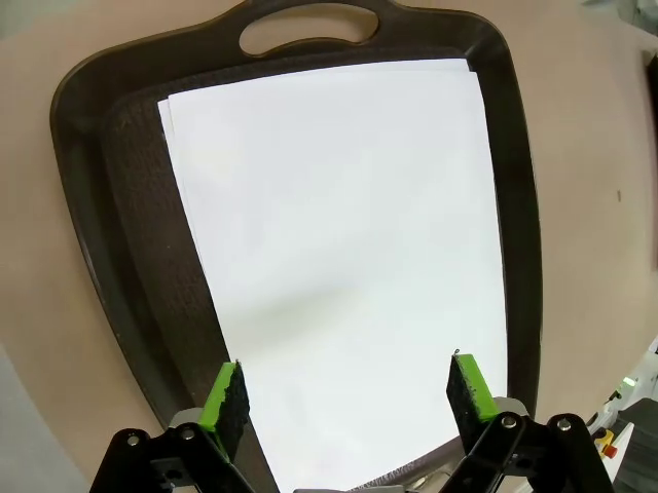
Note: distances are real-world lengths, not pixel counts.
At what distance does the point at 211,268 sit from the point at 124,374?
0.278 feet

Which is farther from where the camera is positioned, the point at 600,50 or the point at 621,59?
the point at 621,59

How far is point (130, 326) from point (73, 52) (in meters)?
0.153

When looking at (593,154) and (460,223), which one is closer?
(460,223)

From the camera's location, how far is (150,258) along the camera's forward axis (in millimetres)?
183

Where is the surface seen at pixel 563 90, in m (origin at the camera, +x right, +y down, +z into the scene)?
(0.234, -0.159, 0.293)

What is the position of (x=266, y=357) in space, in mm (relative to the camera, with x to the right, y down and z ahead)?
(-36, 63, 212)

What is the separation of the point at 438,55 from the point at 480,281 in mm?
171

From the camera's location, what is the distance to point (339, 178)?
21.3cm

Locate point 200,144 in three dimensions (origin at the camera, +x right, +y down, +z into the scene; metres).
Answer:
(-0.066, -0.056, 0.181)

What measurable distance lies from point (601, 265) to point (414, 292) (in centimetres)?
29.9

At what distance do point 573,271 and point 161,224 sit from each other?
38.2cm

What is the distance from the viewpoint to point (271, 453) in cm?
22.4

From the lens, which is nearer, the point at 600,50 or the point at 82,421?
the point at 82,421

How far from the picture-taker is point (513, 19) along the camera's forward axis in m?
0.255

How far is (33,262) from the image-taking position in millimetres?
157

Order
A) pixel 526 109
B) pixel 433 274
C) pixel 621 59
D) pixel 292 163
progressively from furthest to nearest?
pixel 621 59
pixel 526 109
pixel 433 274
pixel 292 163

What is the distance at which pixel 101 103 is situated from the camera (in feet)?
0.511

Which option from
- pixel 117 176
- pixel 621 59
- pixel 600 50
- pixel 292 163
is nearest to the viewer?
pixel 117 176

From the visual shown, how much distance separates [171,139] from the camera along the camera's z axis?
174 mm

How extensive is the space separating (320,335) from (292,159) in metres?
0.106

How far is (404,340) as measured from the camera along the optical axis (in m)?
0.251

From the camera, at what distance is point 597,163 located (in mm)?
333
